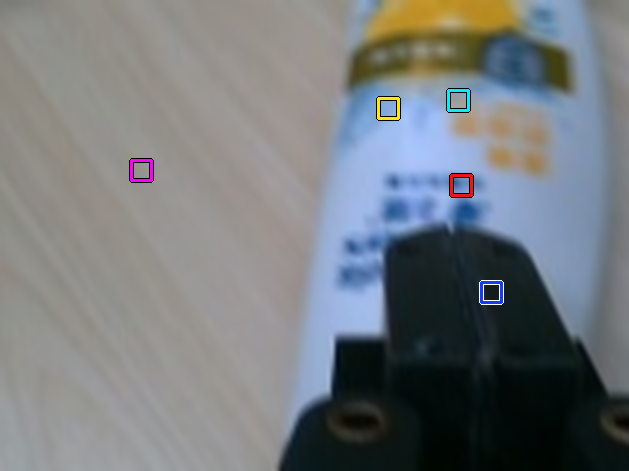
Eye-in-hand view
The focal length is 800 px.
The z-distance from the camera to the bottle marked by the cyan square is 16.5 centimeters.
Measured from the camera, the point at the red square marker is 15.4 centimeters away.
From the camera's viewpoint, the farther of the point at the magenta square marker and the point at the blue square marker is the point at the magenta square marker.
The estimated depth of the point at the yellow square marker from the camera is 16.8 centimeters.
